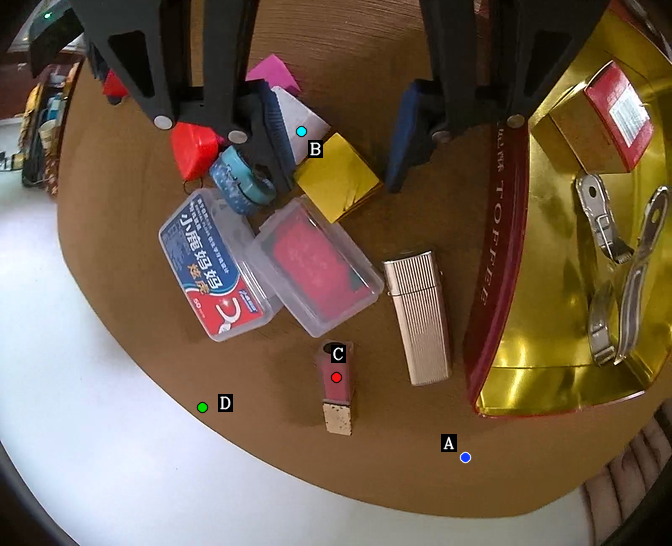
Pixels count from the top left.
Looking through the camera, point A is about 165 millimeters away.
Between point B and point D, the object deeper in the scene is point D.
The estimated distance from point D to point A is 289 millimeters.
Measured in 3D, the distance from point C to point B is 141 millimeters.
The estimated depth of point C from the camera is 149 millimeters.
